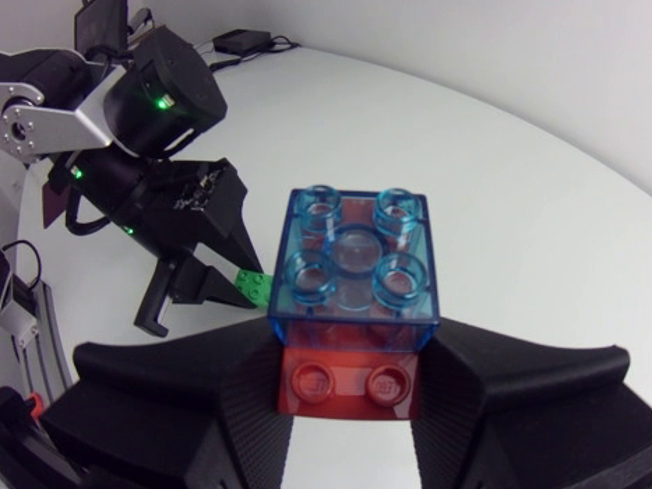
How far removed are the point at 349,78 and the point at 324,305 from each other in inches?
28.50

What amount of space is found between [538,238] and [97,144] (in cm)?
47.0

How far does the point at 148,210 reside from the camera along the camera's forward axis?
184 mm

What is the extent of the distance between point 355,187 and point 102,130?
337mm

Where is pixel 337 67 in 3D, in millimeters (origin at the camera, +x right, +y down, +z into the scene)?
(20, -451, 726)

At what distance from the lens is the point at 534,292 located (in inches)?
11.99

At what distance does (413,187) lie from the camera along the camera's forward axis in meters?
0.427

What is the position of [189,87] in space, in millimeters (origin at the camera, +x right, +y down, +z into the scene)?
(-83, -90, 158)

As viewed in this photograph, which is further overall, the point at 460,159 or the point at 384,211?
the point at 460,159

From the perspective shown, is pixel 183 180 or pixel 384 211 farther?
pixel 183 180

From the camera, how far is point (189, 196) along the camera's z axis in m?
0.179

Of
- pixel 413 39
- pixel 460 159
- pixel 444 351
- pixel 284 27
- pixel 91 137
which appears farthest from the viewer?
pixel 284 27

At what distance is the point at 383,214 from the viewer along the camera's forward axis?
0.268ft

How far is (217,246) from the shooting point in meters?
0.283

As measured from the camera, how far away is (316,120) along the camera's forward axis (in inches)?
22.22

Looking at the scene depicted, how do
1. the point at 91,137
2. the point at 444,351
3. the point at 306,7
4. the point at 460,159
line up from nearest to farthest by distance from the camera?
the point at 444,351
the point at 91,137
the point at 460,159
the point at 306,7

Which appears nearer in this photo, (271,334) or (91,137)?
(271,334)

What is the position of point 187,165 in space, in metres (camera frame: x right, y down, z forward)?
(-0.090, -0.049, 0.186)

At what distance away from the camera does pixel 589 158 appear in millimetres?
434

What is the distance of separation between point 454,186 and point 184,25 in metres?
1.799

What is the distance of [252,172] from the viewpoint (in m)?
0.488

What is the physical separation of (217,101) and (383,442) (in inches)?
11.73

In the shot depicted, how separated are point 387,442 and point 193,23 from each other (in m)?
1.863
